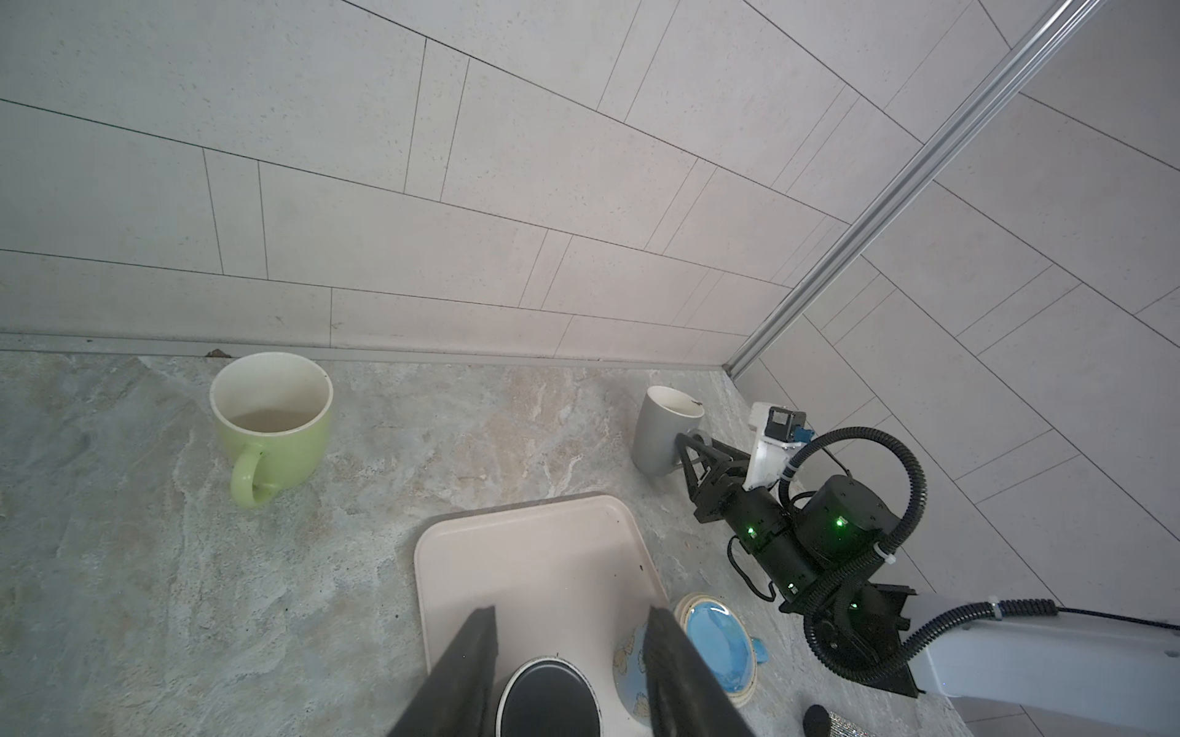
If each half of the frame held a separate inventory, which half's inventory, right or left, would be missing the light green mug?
right
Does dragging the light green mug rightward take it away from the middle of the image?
no
